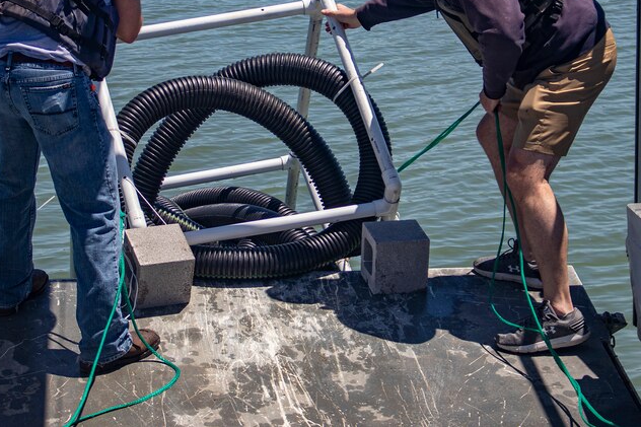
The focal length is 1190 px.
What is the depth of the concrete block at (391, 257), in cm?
452.3
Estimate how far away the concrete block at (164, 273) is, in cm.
434.0
